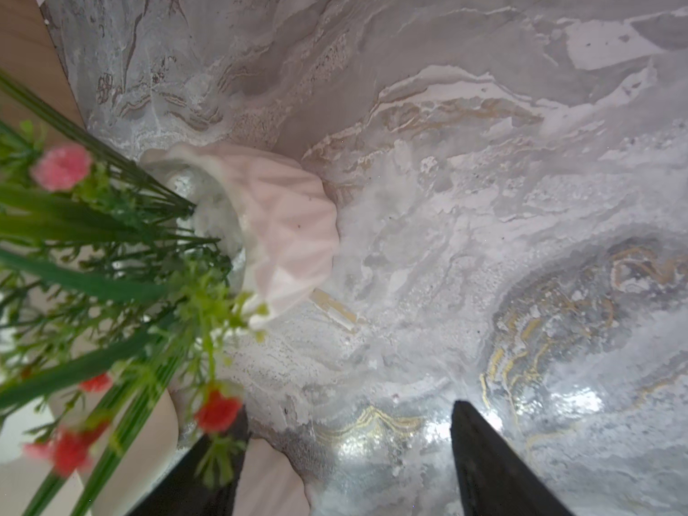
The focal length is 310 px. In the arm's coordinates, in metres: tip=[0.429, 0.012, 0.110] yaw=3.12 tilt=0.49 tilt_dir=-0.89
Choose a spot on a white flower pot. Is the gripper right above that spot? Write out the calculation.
White flower pot: pixel (276, 221)
Going straight down, the gripper lands at: (398, 321)
Offset right in the picture ≈ -0.041 m
Offset up in the picture ≈ 0.058 m
Picture right, in the arm's axes = (cos(yaw), sin(yaw)) = (cos(3.12), sin(3.12)) = (-1.000, 0.022)
Picture up, in the arm's axes = (-sin(yaw), cos(yaw)) = (-0.022, -1.000)
Move = offset right * picture right + offset up * picture up = -0.041 * (-1.000, 0.022) + 0.058 * (-0.022, -1.000) = (0.040, -0.059) m
Target = tip + move = (0.429, 0.012) + (0.040, -0.059) = (0.469, -0.047) m
Distance to move = sqrt(0.040^2 + (-0.059)^2) = 0.071 m
Lined up (within 0.02 m)? 0.071 >= 0.02, so no
